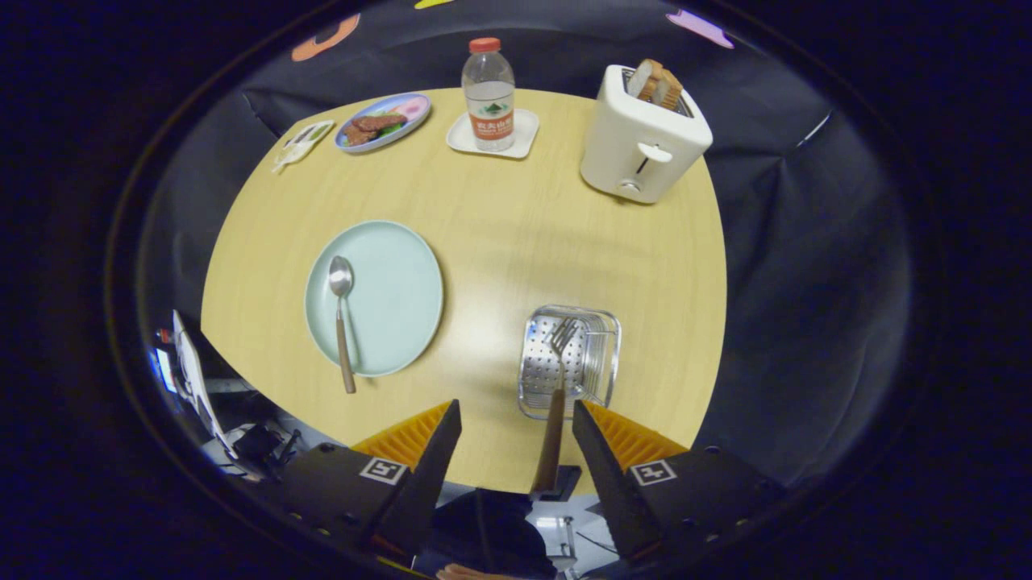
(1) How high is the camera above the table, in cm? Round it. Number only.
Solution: 29
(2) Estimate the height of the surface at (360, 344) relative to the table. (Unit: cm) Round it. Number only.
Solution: 0
